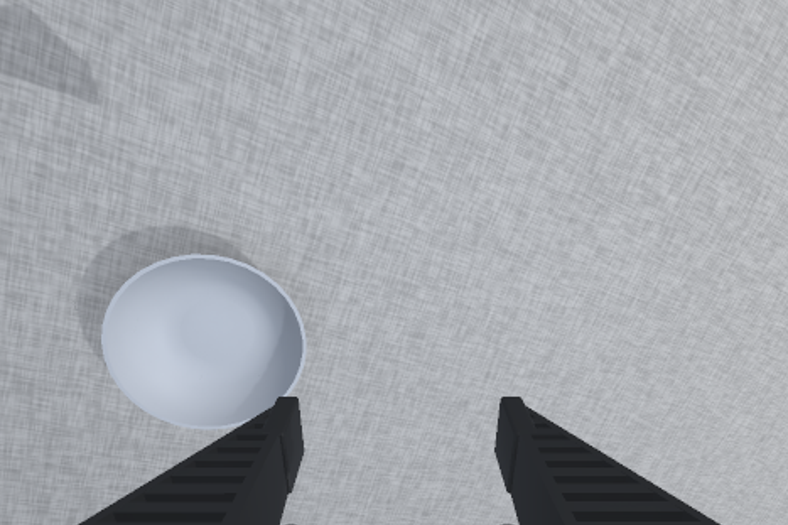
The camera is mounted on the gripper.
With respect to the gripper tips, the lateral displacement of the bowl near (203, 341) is 17 cm to the left.
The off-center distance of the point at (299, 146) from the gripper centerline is 8 cm to the left.
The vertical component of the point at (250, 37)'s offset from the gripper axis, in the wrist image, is 14 cm up.
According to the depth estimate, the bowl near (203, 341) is 35 cm from the camera.
